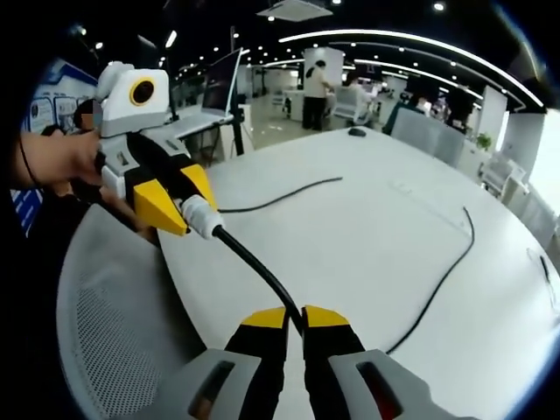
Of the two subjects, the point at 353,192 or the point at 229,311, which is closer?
the point at 229,311

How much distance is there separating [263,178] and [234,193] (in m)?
0.097

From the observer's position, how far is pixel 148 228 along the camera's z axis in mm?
617

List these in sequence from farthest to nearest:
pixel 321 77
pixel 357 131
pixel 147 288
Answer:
pixel 321 77 > pixel 357 131 > pixel 147 288

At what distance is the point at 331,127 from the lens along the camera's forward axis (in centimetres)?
333.4

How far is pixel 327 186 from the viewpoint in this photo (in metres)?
0.467

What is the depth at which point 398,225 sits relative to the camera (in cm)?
36.1

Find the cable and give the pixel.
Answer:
(255, 261)

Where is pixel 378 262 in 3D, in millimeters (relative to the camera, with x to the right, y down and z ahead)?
(158, 77, 292)

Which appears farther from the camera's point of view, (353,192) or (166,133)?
(353,192)

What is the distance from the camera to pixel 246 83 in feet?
13.892

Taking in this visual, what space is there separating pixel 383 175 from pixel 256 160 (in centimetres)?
41.8

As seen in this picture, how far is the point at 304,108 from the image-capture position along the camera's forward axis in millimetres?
3353

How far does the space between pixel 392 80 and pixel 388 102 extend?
855mm

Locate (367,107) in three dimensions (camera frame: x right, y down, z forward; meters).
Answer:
(1.343, -1.897, 2.554)

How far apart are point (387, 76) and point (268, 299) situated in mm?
6341

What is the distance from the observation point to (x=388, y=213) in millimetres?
389

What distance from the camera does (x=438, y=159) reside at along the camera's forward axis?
0.749 m

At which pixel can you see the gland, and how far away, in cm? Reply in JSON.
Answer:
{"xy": [203, 216], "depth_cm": 10.9}
